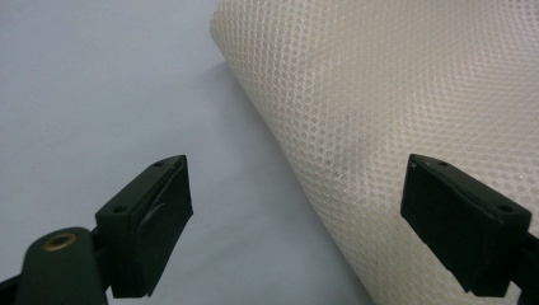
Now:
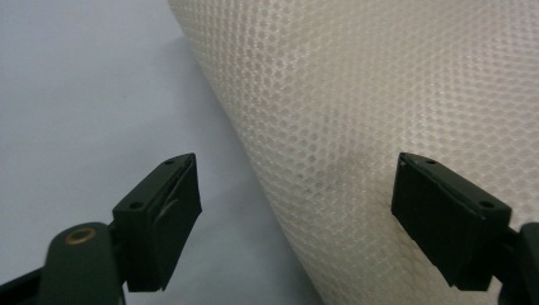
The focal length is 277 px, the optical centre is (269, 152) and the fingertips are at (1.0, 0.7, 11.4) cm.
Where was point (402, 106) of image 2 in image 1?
[407, 108]
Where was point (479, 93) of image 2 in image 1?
[480, 96]
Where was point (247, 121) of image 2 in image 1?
[281, 120]
